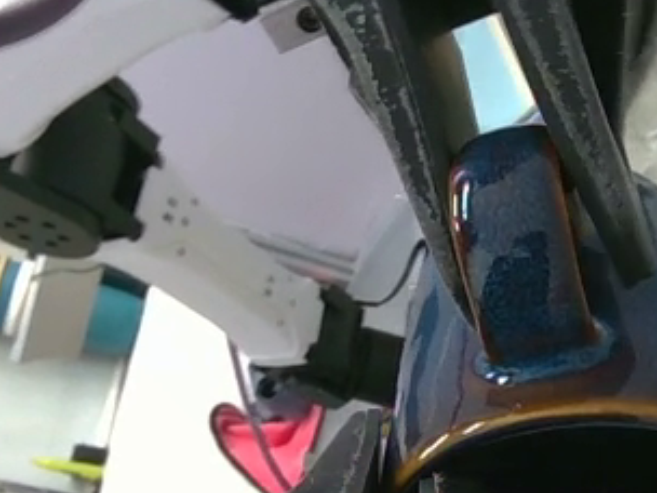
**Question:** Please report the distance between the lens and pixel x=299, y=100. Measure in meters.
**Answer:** approx. 0.893 m

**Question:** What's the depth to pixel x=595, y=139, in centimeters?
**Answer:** approx. 11.4 cm

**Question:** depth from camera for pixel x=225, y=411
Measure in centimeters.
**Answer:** approx. 112.0 cm

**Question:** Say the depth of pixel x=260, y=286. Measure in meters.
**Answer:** approx. 0.599 m

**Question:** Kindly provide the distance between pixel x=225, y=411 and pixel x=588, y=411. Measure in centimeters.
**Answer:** approx. 105.2 cm

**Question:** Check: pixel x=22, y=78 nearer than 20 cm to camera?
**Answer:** no

